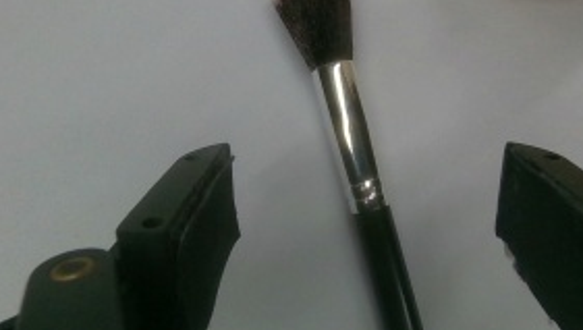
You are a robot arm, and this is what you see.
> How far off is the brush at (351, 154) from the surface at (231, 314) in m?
0.061
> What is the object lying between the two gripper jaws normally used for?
Applying makeup or paint
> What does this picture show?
A brush with dark bristles, a shiny silver metal collar and a black handle lies on a plain pale surface between two dark gripper jaws.
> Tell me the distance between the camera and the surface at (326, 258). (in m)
0.143
